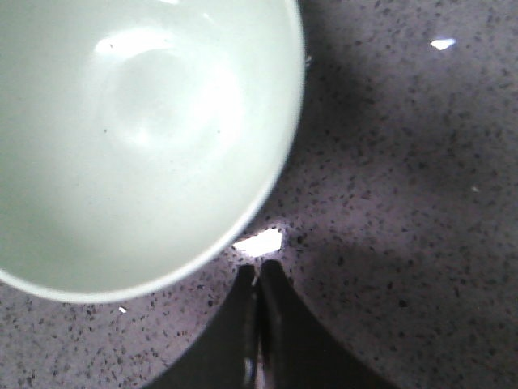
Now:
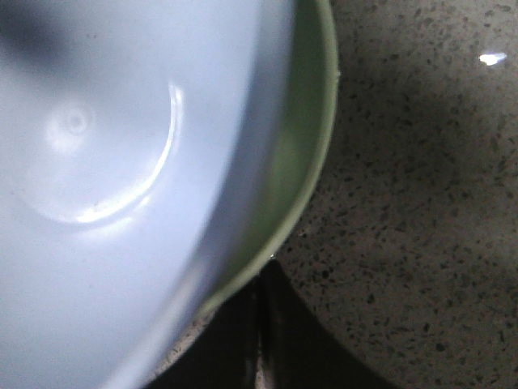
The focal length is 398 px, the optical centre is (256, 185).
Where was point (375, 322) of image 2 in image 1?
[344, 282]
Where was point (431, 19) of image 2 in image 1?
[389, 9]
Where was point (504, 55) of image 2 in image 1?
[453, 41]
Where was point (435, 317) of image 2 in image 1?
[398, 274]
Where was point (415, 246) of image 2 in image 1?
[379, 212]
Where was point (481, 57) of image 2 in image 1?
[433, 43]
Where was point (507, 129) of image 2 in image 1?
[456, 105]
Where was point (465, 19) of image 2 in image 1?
[419, 9]
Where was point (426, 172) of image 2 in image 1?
[388, 145]
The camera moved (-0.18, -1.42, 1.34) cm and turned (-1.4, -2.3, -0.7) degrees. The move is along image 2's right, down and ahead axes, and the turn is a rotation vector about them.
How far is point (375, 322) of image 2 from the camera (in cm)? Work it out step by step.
Match in image 1: (344, 282)
Lens distortion: small
With the camera's turn undone = (344, 282) rotated by (1.4, 2.3, 0.7) degrees = (359, 274)
Parallax in y = 274 - 322 = -48 px
Pixels from centre = 274 - 185 = 89 px
Depth = (focal length × move down - pixels from centre × move ahead) / parallax = (398 × (-1.42) - 89 × 1.34) / (-48) = (-565.16 - 119.26) / (-48) = -684.42 / (-48) = 14.3 cm
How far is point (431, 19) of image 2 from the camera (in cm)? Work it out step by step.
Match in image 1: (389, 9)
Lens distortion: small
With the camera's turn undone = (389, 9) rotated by (1.4, 2.3, 0.7) degrees = (411, -4)
Parallax in y = -4 - 19 = -23 px
Pixels from centre = -4 - 185 = -189 px
Depth = (focal length × move down - pixels from centre × move ahead) / parallax = (398 × (-1.42) - (-189) × 1.34) / (-23) = (-565.16 - (-253.26)) / (-23) = -311.9 / (-23) = 13.6 cm
